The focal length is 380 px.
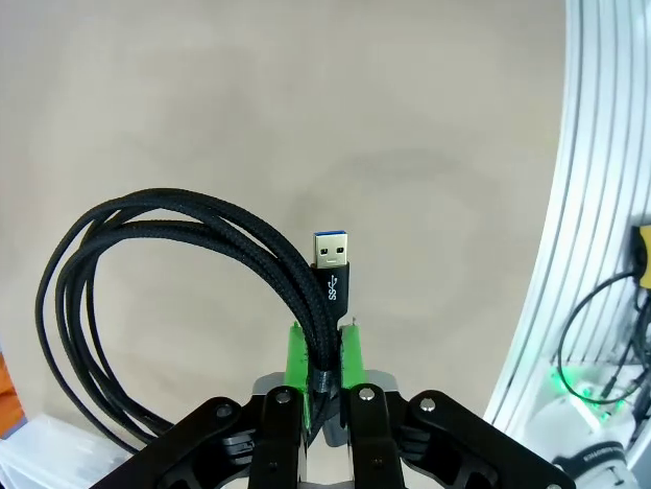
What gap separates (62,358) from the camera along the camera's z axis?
349 millimetres

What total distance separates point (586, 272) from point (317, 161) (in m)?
0.405

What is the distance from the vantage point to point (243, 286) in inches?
11.90

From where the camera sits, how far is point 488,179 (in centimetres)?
26.3

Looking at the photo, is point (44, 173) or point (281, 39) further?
point (44, 173)

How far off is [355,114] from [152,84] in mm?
161

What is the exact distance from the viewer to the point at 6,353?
1.190 feet

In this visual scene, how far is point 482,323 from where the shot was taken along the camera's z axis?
0.296m

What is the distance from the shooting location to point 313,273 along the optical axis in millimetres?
134

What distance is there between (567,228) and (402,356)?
28.8cm

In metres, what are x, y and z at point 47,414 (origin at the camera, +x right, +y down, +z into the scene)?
(-0.387, 0.233, 0.385)

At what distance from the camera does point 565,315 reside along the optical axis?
44.6 centimetres

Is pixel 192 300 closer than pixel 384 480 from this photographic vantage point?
No

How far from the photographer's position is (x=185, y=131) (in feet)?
0.883

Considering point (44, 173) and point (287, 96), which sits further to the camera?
point (44, 173)

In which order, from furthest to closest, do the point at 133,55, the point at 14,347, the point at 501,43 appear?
the point at 14,347
the point at 133,55
the point at 501,43

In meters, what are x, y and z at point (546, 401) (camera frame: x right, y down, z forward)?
(0.336, 0.237, 0.471)

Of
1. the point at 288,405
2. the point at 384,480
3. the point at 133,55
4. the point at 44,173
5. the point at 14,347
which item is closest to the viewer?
the point at 384,480

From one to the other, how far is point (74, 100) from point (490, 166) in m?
0.352

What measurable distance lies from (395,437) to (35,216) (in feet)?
1.249

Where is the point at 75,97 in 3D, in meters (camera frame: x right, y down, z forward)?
(-0.220, -0.131, 0.265)

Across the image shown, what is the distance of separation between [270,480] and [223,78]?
10.32 inches

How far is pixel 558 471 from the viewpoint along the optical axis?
0.069m
